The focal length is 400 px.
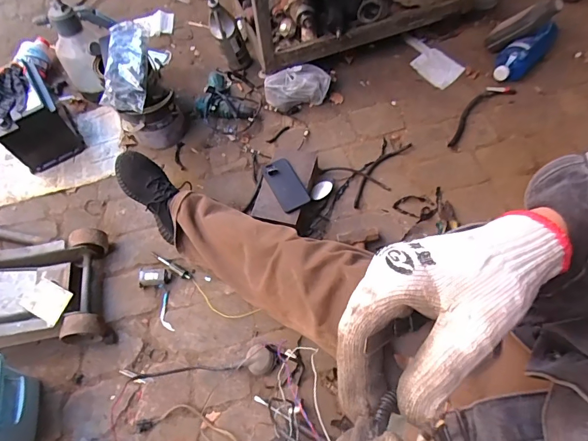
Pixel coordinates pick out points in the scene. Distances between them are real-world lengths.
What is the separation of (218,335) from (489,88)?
3.386 ft

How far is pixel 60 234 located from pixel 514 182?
3.947ft

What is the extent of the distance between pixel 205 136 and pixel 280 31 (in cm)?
36.5

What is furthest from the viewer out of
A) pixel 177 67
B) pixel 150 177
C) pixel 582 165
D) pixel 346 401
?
pixel 177 67

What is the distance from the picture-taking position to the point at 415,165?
1.092 meters

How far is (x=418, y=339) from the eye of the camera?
0.223 m

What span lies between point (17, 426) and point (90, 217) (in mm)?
500

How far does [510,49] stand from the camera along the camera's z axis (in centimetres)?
120.4

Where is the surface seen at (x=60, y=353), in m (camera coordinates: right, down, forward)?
(-0.519, 0.296, 0.896)

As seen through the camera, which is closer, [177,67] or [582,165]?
[582,165]

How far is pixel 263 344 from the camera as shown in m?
0.884

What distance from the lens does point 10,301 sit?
2.873 ft

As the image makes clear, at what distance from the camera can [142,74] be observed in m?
0.976

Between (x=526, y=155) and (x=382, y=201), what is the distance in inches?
17.73

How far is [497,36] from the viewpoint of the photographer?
128.9 cm

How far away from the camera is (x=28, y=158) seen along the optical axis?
3.432 feet

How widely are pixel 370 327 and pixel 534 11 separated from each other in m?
1.349

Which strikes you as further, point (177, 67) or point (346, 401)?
point (177, 67)

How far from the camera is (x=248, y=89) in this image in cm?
119.0

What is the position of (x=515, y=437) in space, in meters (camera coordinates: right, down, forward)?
(0.189, 0.184, 0.343)

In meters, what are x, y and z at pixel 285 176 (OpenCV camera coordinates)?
(-0.020, -0.111, 1.010)

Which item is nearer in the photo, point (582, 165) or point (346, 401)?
point (346, 401)

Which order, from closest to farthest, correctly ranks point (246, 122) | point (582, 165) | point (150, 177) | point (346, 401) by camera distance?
point (346, 401) → point (582, 165) → point (150, 177) → point (246, 122)
